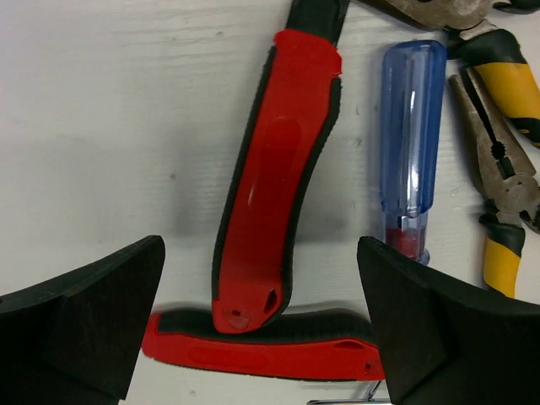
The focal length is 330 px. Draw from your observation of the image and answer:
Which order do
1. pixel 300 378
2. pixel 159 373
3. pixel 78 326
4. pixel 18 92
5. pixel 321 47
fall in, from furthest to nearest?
pixel 159 373, pixel 300 378, pixel 18 92, pixel 321 47, pixel 78 326

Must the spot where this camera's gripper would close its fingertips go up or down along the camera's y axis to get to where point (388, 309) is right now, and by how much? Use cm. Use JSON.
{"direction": "down", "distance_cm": 1.8}

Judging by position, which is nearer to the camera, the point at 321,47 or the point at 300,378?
the point at 321,47

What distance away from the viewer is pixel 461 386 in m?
0.071

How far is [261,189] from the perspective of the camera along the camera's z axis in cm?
13.2

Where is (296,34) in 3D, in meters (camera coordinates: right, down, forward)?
(0.008, -0.060, 0.113)

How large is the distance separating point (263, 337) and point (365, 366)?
2.30 inches

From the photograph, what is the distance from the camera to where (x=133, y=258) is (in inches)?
4.63

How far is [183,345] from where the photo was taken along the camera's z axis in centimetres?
17.4

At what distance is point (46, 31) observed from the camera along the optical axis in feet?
0.418

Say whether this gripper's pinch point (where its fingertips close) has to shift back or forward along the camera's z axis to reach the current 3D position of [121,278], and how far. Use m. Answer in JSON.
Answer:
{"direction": "back", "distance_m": 0.041}

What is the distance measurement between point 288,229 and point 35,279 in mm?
146

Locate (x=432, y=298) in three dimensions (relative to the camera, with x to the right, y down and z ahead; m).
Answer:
(0.039, 0.022, 0.080)

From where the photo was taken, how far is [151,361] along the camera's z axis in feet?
0.674

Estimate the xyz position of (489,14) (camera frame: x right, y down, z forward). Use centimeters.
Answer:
(8.2, -7.2, 12.3)

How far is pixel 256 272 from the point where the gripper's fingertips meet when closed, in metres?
0.013

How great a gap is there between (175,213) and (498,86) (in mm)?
147

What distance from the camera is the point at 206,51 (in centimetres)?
13.0

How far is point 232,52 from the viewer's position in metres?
0.130

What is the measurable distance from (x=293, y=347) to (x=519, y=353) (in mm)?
131

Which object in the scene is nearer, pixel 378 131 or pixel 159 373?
pixel 378 131

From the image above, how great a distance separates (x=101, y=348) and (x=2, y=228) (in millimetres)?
115

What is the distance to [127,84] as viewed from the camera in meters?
0.135

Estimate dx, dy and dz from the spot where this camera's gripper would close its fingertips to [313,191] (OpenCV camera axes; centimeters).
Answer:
(2.5, -2.4, 0.5)

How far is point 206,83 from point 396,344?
119 mm

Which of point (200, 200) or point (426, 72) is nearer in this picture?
point (426, 72)

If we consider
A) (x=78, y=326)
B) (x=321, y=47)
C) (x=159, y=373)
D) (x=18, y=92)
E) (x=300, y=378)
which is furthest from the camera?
(x=159, y=373)
